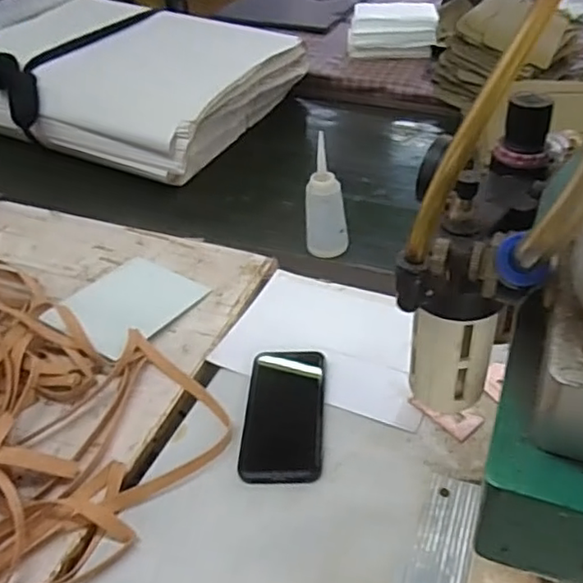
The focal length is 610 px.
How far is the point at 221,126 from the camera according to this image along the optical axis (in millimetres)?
996

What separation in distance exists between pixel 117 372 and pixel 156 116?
0.547 m

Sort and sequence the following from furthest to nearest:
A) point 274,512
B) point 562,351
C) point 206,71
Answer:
point 206,71 → point 274,512 → point 562,351

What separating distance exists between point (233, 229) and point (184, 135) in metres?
0.154

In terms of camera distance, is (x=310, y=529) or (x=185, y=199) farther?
(x=185, y=199)

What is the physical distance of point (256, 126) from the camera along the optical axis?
1131 millimetres

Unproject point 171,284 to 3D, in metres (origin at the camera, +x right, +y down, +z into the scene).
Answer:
(-0.141, -0.009, 0.745)

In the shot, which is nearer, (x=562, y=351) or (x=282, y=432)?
(x=562, y=351)

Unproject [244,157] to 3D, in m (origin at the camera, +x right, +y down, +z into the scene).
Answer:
(-0.076, -0.224, 1.026)

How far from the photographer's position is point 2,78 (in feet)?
3.280

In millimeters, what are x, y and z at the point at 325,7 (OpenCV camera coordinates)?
(93, -756, 1608)

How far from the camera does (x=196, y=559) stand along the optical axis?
0.501 m

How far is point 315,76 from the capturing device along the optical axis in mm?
1223

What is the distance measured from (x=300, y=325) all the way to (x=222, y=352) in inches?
3.52

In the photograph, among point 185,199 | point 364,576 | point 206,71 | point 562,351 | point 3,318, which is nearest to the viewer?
point 562,351

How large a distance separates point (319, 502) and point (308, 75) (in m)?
0.928

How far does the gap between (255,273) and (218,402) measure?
0.635 feet

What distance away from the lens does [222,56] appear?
3.612 feet

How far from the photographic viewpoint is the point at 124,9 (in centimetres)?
120.8

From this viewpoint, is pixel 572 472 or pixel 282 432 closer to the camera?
pixel 572 472

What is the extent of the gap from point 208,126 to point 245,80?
102mm

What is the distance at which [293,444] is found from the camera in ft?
1.863

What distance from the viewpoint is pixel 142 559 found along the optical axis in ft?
1.668
